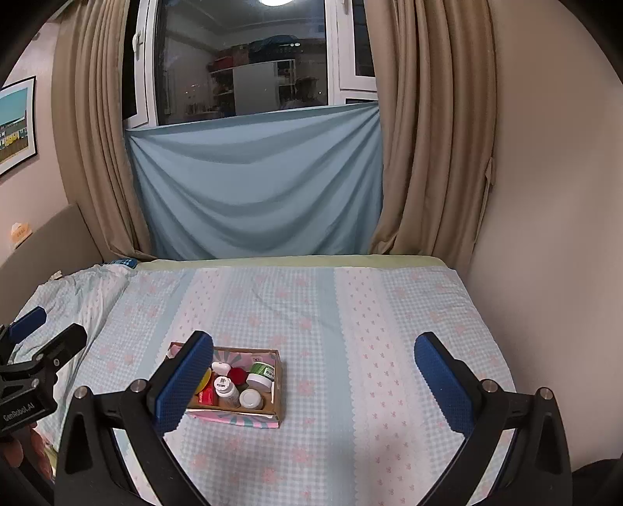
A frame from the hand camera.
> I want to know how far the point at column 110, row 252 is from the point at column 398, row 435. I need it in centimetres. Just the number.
147
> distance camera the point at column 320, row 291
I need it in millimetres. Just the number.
806
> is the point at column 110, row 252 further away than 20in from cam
yes
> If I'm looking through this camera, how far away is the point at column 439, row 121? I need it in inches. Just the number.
25
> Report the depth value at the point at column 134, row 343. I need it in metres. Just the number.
0.61
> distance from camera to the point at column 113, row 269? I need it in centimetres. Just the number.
86
